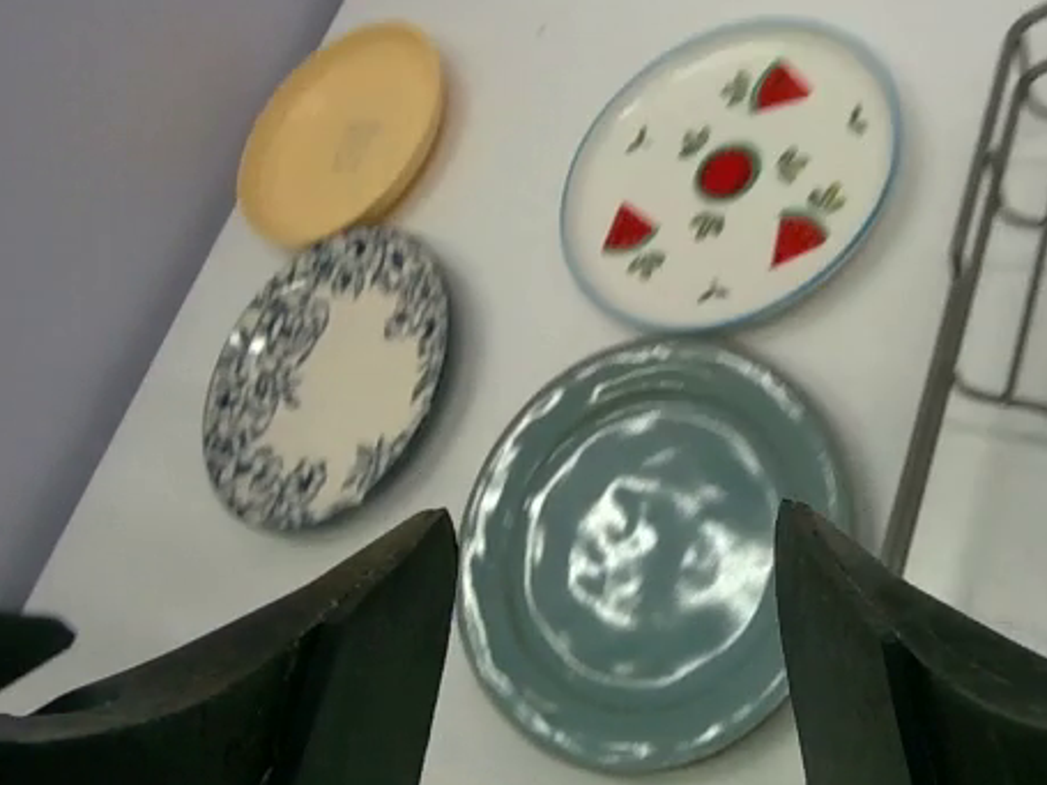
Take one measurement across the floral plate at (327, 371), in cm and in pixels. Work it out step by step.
True size ~ 21.7 cm
Opposite edges: (240, 517), (411, 239)
Apparent size = sqrt((411 - 240)**2 + (517 - 239)**2) = 326 px
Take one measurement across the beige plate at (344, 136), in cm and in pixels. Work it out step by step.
True size ~ 19.8 cm
Opposite edges: (274, 240), (415, 29)
Apparent size = sqrt((415 - 274)**2 + (240 - 29)**2) = 254 px
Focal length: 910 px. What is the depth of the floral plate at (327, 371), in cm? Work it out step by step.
Depth = focal length * true size / apparent size = 910 * 21.7 / 326 = 60.6 cm
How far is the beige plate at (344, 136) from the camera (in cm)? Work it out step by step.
Depth = focal length * true size / apparent size = 910 * 19.8 / 254 = 70.9 cm
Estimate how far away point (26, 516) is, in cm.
71.0
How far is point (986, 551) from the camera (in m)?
0.396
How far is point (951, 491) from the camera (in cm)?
41.2
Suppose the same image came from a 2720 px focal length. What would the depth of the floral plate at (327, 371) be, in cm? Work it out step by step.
Depth = focal length * true size / apparent size = 2720 * 21.7 / 326 = 181.1 cm
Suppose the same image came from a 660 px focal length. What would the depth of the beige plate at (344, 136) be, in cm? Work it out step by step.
Depth = focal length * true size / apparent size = 660 * 19.8 / 254 = 51.4 cm
